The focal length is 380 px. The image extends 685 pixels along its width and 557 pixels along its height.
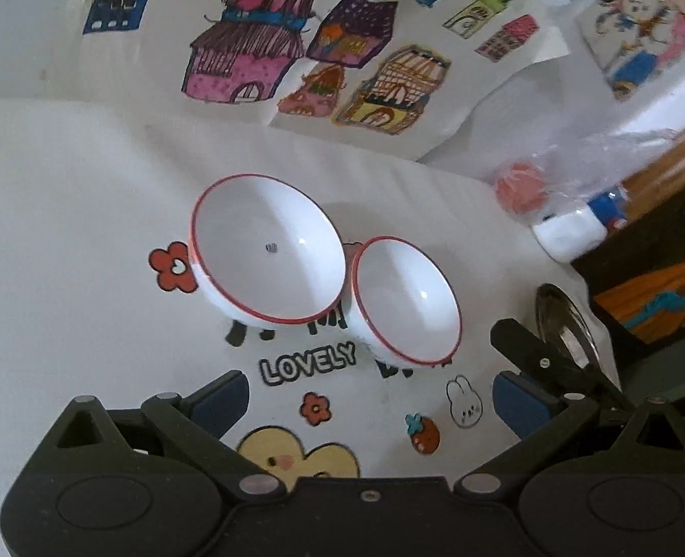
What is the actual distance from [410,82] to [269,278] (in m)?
0.219

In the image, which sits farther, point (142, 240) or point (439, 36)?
point (439, 36)

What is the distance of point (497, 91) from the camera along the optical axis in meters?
0.343

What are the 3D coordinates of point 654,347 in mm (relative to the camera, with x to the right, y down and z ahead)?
(1225, 270, 1106)

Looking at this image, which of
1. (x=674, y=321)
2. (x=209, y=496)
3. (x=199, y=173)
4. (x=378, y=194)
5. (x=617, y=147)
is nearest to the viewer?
(x=209, y=496)

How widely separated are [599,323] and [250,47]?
61.1cm

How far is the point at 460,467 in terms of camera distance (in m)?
0.233

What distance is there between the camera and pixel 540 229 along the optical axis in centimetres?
51.2

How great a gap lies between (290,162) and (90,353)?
0.667 ft

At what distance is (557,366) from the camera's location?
166 mm

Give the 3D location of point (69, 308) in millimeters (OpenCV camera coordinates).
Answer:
(-131, 14, 147)

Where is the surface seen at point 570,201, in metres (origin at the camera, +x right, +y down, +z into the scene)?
(0.294, -0.102, 0.423)

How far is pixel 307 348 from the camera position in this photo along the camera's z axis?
217 millimetres

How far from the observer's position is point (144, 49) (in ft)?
0.620

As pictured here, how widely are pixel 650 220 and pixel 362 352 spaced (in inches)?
25.53

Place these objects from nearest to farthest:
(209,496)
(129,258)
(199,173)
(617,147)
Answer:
(209,496), (129,258), (199,173), (617,147)

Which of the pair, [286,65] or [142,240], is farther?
[286,65]

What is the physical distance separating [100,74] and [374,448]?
0.297m

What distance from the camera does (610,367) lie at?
0.481 m

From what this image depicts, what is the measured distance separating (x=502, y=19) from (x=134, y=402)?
375 mm

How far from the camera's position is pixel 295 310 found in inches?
7.89

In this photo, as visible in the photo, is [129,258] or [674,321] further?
[674,321]

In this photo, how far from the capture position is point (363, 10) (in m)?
0.218
